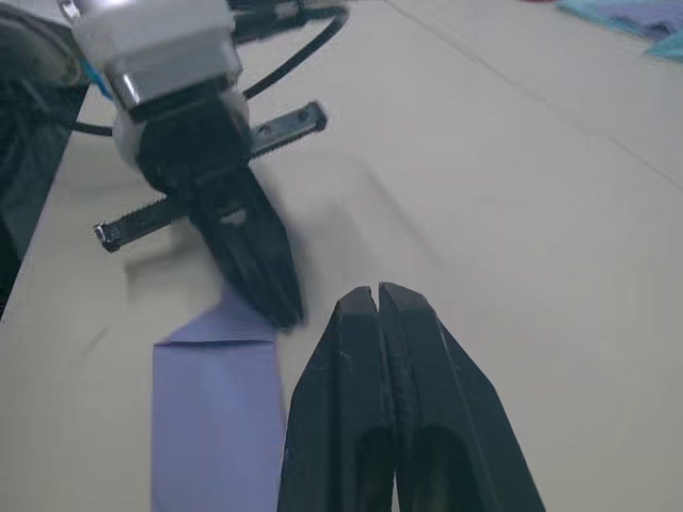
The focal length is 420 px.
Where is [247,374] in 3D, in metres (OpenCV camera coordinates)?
(-0.036, 0.046, 0.159)

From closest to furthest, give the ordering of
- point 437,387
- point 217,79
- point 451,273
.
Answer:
point 437,387
point 217,79
point 451,273

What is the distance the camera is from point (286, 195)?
0.761ft

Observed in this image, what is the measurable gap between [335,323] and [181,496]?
0.100 m

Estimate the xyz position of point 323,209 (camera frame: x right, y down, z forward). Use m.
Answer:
(-0.010, -0.023, 0.223)

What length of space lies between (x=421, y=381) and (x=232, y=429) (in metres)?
0.106

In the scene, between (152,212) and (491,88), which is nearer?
(152,212)

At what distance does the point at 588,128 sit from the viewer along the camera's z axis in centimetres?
28.2

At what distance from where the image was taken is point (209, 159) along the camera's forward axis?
163mm

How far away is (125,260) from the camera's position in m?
0.197

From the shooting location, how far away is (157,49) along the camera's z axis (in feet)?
0.383

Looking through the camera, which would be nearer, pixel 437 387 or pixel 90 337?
pixel 437 387

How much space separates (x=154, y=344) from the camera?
166 mm

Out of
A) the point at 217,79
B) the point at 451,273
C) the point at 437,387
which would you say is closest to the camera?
the point at 437,387

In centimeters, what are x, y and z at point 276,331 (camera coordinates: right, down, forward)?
(-2.6, 3.2, 17.0)

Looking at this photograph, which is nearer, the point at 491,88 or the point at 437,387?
the point at 437,387

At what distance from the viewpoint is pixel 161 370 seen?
0.161 m

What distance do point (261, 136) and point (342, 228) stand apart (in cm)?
6.1

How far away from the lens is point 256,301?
17.1cm

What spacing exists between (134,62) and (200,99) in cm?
3.1

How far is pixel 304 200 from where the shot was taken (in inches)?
9.01
